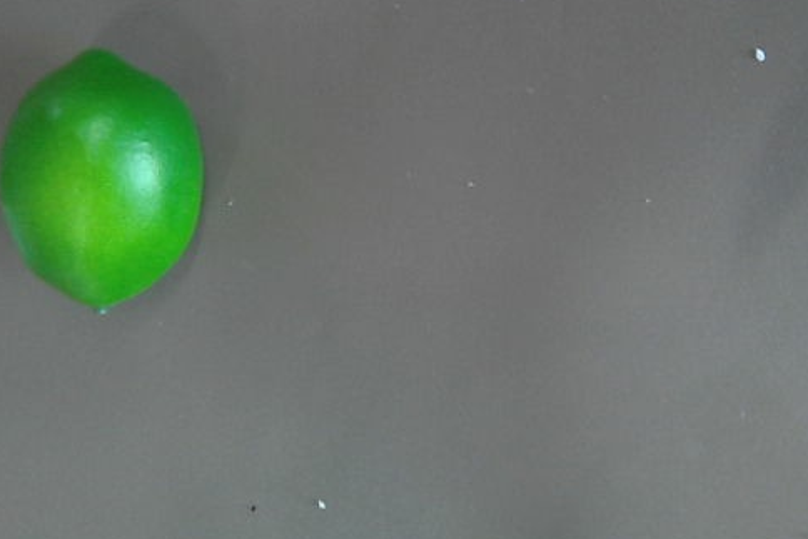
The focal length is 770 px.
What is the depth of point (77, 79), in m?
0.209
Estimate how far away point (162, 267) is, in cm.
22.8
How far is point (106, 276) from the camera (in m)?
0.215
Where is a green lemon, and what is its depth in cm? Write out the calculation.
Location: (102, 162)
Opposite edges: (43, 279), (157, 81)
Apparent size = √((157 - 43)² + (279 - 81)²) = 228 px
Physical size ≈ 6.4 cm
Depth = focal length · physical size / apparent size = 770 · 6.4 / 228 = 21.6 cm
